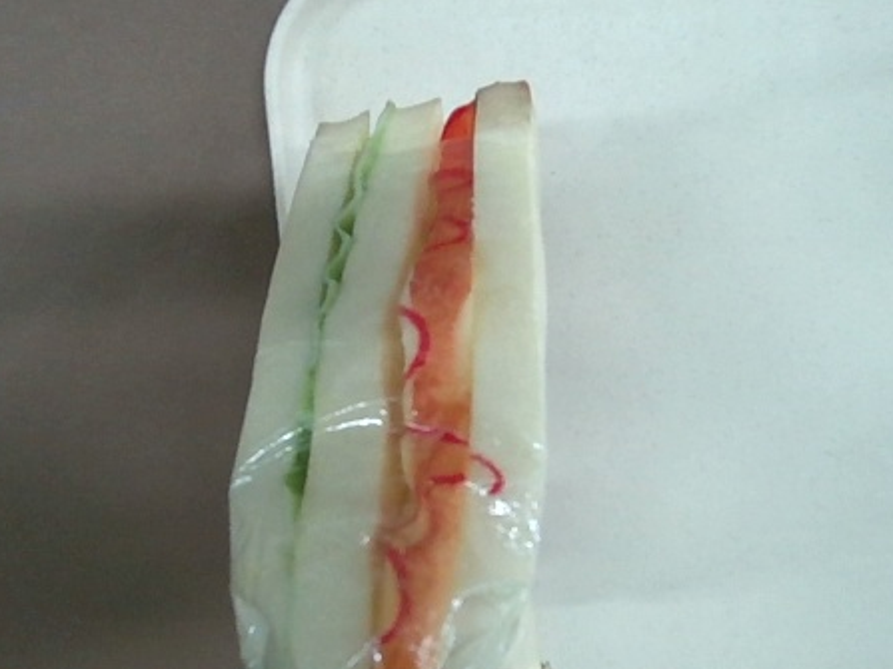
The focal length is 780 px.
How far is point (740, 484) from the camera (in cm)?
24.9
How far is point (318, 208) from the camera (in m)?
0.150
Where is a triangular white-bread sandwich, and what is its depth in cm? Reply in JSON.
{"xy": [388, 474], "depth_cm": 11.6}
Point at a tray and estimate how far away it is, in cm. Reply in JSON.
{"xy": [820, 134], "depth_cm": 21.4}
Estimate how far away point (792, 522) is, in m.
0.253
